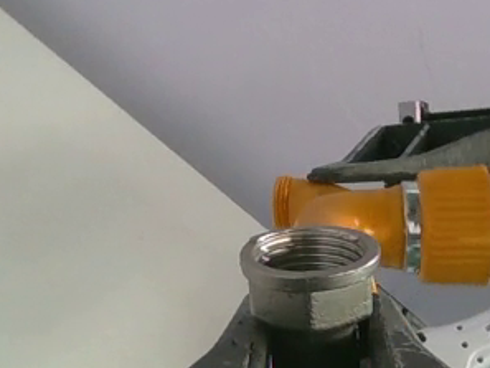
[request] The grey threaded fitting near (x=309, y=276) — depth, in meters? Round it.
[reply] 0.11
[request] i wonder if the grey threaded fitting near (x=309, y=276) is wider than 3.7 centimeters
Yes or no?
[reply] No
